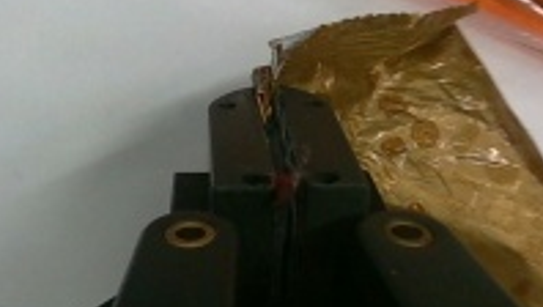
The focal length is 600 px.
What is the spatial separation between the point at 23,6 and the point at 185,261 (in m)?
0.117

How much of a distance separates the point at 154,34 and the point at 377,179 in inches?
3.16

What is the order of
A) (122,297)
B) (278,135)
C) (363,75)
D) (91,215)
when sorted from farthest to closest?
(91,215), (363,75), (278,135), (122,297)

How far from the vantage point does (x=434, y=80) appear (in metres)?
0.121

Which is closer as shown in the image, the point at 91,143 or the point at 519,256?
the point at 519,256

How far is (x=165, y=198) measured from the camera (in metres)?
0.144

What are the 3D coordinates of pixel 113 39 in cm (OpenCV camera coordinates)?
(-4.3, -3.1, 15.6)

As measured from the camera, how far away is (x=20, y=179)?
0.458 feet

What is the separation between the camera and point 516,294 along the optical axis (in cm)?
9.9

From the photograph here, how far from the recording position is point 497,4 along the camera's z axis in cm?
17.0

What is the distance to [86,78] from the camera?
15.1 centimetres

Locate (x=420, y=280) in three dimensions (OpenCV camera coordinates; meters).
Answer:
(0.016, 0.014, 0.068)

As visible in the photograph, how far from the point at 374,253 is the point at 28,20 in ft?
0.403

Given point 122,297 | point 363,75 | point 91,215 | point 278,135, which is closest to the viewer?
point 122,297

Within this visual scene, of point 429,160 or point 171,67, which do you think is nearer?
point 429,160

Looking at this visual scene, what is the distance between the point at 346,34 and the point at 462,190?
36 millimetres

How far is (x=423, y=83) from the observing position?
0.396 ft

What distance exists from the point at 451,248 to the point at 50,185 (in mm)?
100

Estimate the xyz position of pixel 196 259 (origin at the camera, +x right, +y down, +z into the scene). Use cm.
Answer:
(-0.9, 1.2, 6.9)

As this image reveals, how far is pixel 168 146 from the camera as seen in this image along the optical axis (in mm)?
148

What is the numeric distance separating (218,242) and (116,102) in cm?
8.8

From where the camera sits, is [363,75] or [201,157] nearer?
[363,75]

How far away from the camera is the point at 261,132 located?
9.6cm
